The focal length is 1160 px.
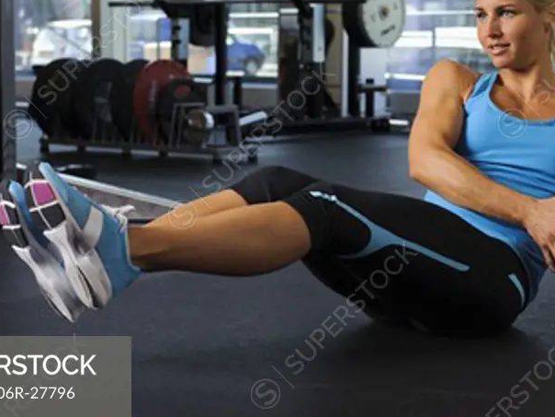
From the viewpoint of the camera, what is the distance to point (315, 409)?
66.3 inches

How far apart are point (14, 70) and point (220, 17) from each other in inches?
119

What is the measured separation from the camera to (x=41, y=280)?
1612 millimetres

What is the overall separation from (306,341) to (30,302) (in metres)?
0.66

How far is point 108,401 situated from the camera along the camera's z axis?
1710mm

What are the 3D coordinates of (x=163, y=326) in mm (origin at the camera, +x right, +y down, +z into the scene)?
(-219, 226, 2259)

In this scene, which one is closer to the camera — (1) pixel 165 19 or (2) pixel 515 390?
(2) pixel 515 390

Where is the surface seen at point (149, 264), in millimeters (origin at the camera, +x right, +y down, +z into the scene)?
(-175, 76, 1605)

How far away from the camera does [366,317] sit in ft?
7.58

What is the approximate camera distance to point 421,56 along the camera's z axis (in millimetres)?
9177

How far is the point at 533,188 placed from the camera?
1993mm

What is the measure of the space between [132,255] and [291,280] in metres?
1.21

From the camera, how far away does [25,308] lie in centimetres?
239

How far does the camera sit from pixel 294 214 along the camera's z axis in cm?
175

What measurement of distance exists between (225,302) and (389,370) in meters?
0.67

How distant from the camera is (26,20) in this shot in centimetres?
1047

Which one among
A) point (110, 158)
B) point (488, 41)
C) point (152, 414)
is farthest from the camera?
point (110, 158)

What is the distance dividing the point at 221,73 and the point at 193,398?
4.95m

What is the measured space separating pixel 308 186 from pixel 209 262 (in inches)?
11.6

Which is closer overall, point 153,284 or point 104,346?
point 104,346

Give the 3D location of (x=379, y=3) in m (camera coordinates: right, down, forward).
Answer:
(0.66, -1.32, 7.45)

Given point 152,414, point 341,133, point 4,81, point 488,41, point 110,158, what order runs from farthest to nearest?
point 341,133, point 110,158, point 4,81, point 488,41, point 152,414

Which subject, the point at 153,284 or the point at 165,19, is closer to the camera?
the point at 153,284
